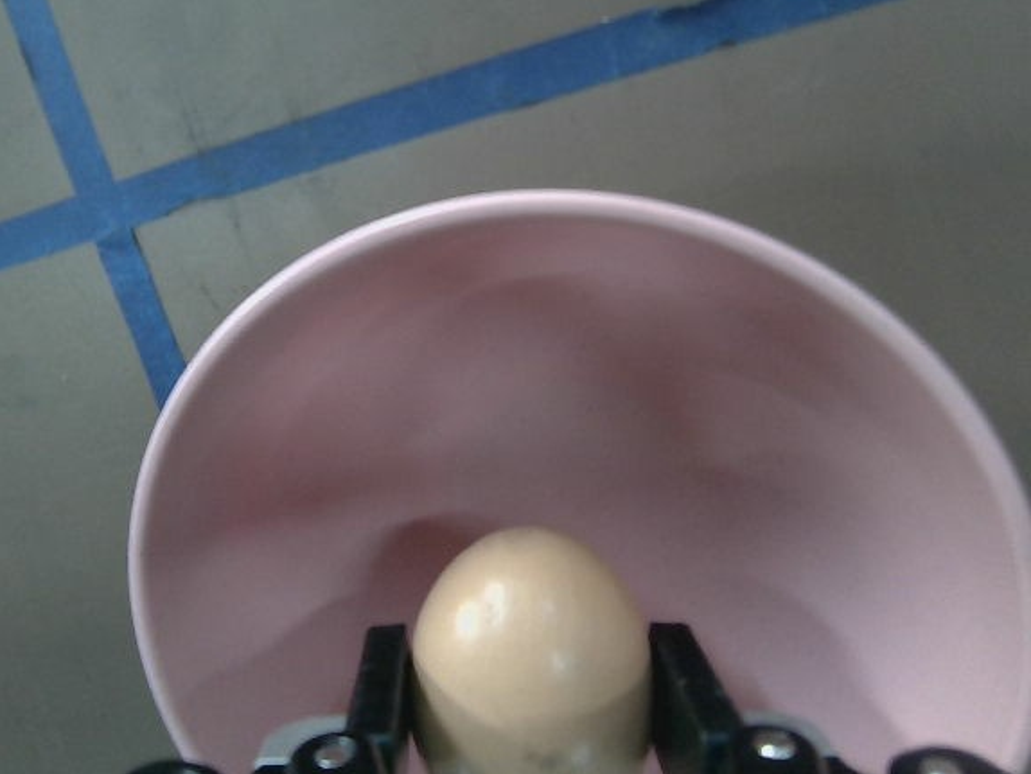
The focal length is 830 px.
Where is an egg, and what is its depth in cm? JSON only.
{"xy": [530, 636], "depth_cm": 13.3}
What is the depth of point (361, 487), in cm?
16.9
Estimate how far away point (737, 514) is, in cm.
15.9
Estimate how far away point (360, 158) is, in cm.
16.6
